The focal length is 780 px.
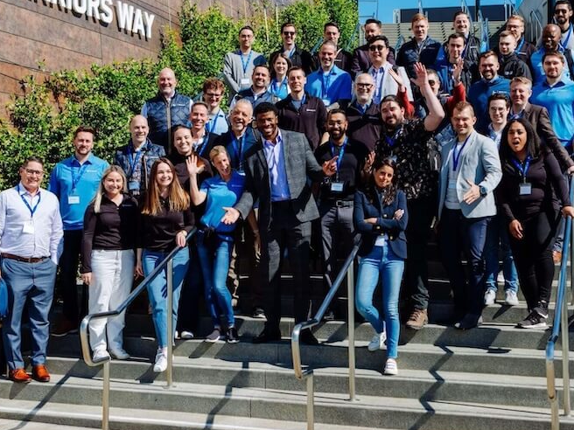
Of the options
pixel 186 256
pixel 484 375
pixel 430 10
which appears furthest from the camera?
pixel 430 10

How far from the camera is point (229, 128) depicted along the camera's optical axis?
738cm

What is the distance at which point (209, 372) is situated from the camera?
6.45 metres

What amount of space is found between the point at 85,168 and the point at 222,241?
1.64 metres

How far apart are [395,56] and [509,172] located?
12.3 feet

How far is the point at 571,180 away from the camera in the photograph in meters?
6.27

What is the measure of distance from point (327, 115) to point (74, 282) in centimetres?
289

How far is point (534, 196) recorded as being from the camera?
5.99m

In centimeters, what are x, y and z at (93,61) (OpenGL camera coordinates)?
(-251, 199, -997)

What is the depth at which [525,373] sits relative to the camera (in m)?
5.75

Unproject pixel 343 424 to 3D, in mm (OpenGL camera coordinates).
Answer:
(410, -1523, -5715)

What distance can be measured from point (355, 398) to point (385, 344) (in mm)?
518

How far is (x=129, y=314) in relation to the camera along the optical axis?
747cm

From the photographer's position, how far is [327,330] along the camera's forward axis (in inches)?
259

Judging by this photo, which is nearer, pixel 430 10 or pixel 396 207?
pixel 396 207

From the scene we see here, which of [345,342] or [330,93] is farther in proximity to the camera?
[330,93]

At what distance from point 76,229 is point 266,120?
2.22 m

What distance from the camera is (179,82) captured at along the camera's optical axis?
1111cm

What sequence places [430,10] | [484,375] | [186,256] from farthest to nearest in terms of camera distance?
[430,10] → [186,256] → [484,375]

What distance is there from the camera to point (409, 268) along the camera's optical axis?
6345 mm

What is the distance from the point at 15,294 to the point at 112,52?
4.58 meters

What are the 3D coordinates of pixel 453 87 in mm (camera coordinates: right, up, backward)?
(1606, 1227, -7453)
